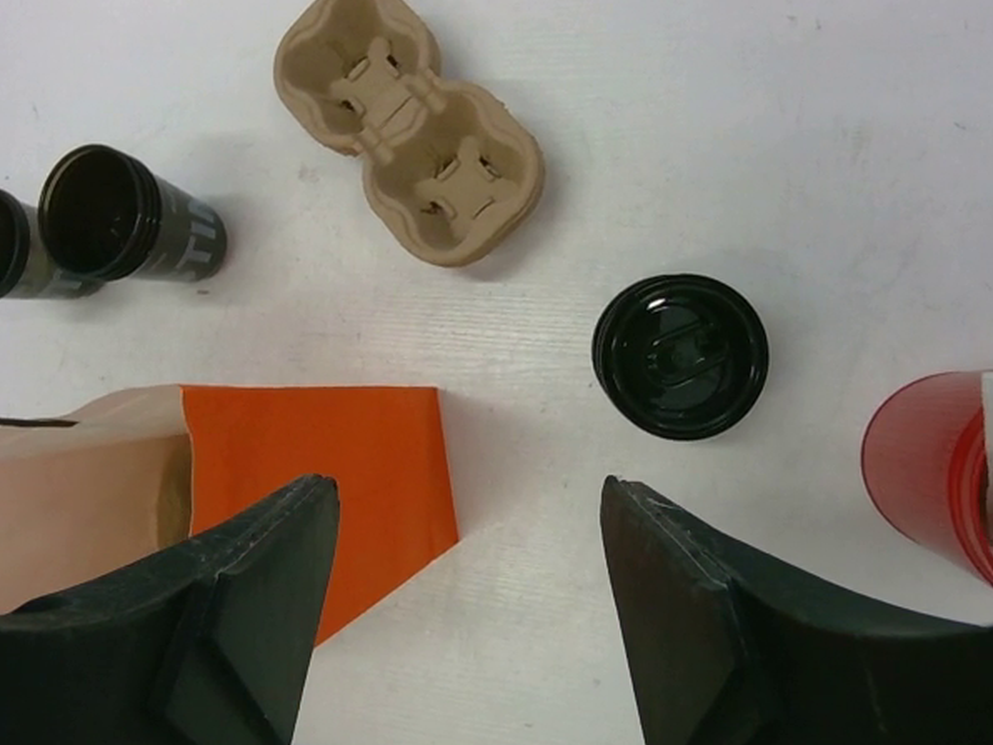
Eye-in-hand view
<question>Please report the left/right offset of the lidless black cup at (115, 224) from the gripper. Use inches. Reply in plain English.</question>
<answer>About 9 inches to the left.</answer>
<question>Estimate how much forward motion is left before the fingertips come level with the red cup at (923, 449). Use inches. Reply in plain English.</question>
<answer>Estimated 3 inches.</answer>
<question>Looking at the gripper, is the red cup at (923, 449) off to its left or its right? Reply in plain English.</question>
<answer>From what I can see, right.</answer>
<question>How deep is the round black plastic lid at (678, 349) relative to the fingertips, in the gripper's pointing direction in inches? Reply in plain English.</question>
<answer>About 6 inches, forward only.</answer>
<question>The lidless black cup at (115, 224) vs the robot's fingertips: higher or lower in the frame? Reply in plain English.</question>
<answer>The lidless black cup at (115, 224) is higher in the frame.</answer>
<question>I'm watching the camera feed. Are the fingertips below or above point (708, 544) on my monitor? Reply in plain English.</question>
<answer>The fingertips appear above point (708, 544) in the shot.</answer>
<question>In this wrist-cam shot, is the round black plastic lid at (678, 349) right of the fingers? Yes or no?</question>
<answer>Yes</answer>
